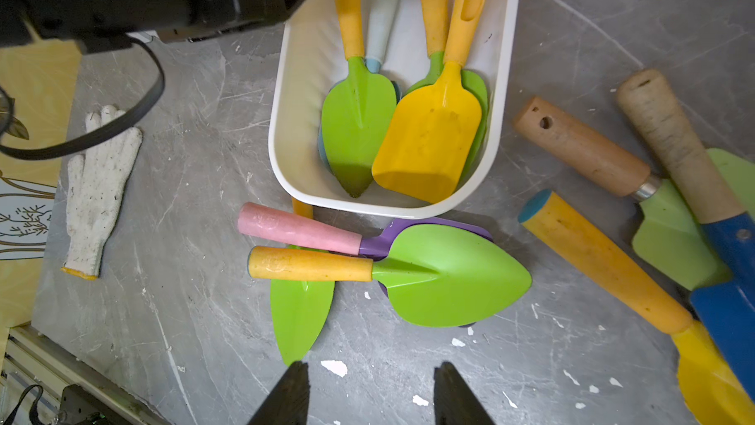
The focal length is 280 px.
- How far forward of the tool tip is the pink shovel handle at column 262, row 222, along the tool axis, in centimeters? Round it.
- The pink shovel handle at column 262, row 222: 14 cm.
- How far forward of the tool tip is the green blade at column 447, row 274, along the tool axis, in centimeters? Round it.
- The green blade at column 447, row 274: 11 cm.
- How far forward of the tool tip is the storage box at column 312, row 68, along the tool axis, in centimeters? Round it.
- The storage box at column 312, row 68: 20 cm.
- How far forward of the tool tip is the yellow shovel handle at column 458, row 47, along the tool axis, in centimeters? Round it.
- The yellow shovel handle at column 458, row 47: 18 cm.
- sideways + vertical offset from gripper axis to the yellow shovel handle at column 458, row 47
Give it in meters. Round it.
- Aligning the claw with the yellow shovel handle at column 458, row 47 in the gripper frame takes 0.07 m right and 0.10 m up.
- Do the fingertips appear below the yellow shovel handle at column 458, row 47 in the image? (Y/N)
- Y.
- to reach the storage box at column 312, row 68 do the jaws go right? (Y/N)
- N
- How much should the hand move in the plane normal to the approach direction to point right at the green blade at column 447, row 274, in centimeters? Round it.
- To line the gripper up with the green blade at column 447, row 274 in its own frame, it should move 6 cm right and 4 cm down.
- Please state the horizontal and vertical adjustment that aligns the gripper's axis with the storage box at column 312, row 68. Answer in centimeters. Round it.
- Aligning the claw with the storage box at column 312, row 68 in gripper coordinates takes 4 cm left and 9 cm up.
